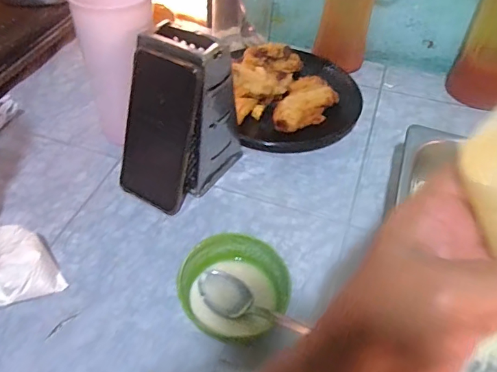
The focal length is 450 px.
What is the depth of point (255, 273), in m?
0.37
